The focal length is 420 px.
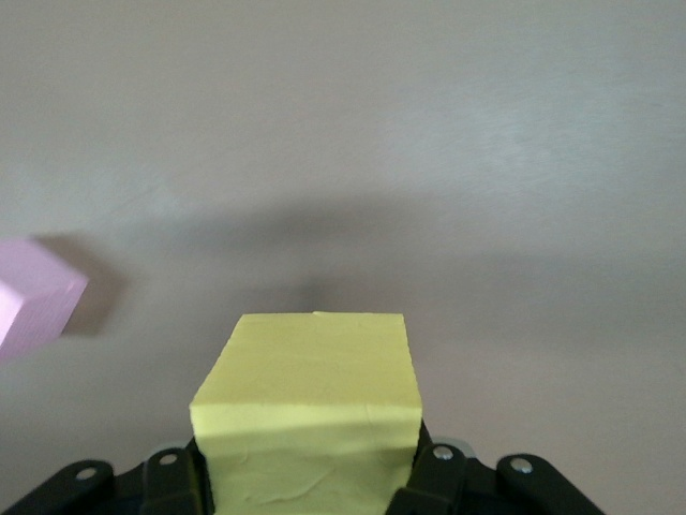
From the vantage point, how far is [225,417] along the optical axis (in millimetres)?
111

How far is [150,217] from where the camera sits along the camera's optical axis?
0.310 m

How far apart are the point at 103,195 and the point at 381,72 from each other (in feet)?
0.735

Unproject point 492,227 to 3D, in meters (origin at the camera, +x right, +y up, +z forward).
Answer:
(0.097, 0.021, 0.275)

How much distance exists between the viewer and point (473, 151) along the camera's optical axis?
26.8cm

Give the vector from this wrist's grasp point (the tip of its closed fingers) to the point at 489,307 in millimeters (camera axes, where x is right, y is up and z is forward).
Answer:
(109, 27, 120)

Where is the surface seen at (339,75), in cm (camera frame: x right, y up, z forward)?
(-0.4, 12.1, 27.3)

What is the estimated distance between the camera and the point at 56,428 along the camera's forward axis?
1.175ft

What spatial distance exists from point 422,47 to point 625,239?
0.585 feet

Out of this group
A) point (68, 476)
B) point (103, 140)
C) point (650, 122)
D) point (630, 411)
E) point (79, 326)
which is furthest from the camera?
point (79, 326)

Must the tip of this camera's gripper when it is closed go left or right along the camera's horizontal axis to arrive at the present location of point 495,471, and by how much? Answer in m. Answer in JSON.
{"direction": "right", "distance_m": 0.051}

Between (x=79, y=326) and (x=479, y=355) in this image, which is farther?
(x=79, y=326)

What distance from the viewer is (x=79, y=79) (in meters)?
0.300

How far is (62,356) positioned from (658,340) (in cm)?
45.1

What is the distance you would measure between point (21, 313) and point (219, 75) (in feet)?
0.689

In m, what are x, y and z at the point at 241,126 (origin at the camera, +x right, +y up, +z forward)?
(-0.072, 0.093, 0.288)

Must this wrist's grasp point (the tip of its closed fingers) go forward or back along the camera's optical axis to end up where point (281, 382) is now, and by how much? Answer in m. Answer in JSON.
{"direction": "back", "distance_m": 0.044}

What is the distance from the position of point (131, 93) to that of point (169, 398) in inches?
9.28

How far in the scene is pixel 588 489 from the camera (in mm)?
296

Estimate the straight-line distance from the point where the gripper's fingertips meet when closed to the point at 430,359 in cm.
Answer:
15.1

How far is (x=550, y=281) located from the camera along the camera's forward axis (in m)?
0.275

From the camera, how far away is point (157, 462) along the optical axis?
0.109m

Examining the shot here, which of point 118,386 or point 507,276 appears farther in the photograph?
point 118,386

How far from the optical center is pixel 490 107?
262 millimetres

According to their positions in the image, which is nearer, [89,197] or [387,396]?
[387,396]

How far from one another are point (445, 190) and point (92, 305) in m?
0.287

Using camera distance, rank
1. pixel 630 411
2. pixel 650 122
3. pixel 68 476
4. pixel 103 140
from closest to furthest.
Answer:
pixel 68 476 < pixel 650 122 < pixel 630 411 < pixel 103 140
